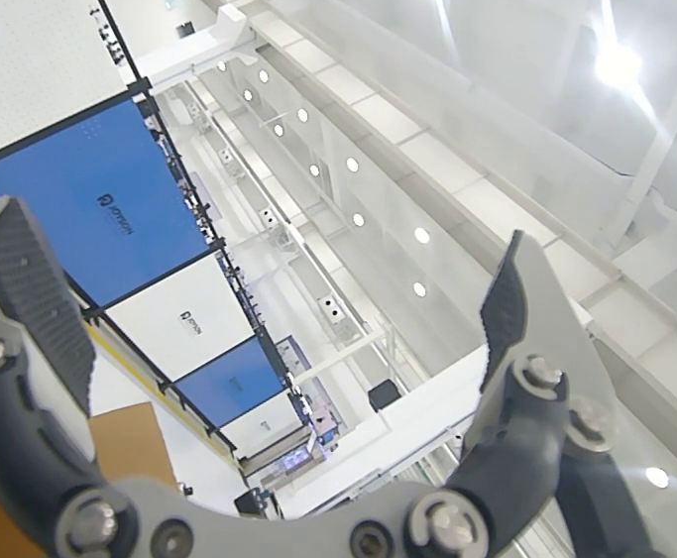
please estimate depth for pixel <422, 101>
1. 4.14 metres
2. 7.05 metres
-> 2
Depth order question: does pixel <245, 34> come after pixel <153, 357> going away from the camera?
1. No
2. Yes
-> 2
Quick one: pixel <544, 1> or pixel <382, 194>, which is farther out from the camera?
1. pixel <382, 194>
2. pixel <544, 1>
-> 1
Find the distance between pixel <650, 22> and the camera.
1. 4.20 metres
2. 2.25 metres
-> 1
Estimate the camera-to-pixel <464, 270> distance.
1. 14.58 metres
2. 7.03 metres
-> 2
